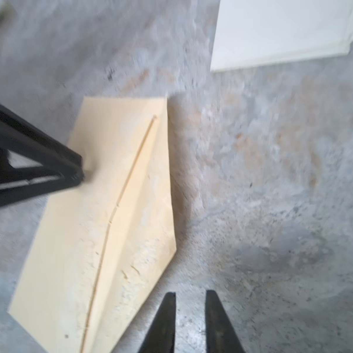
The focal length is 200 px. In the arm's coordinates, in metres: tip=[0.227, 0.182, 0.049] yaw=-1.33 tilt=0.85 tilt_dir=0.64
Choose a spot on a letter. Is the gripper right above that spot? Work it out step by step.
Letter: pixel (281, 30)
Going straight down, the gripper lands at: (208, 290)
Error right in the image ~ 0.066 m
Error up in the image ~ 0.170 m
Image right, in the arm's axes = (cos(yaw), sin(yaw)) = (cos(-1.33), sin(-1.33)) = (0.238, -0.971)
Image up, in the arm's axes = (-sin(yaw), cos(yaw)) = (0.971, 0.238)
Move = error right * image right + error up * image up = 0.066 * (0.238, -0.971) + 0.170 * (0.971, 0.238) = (0.181, -0.024) m
Goal = tip + move = (0.227, 0.182) + (0.181, -0.024) = (0.408, 0.158) m
Length of the move = sqrt(0.181**2 + (-0.024)**2) = 0.183 m
Lined up (within 0.02 m)? 0.183 >= 0.02, so no
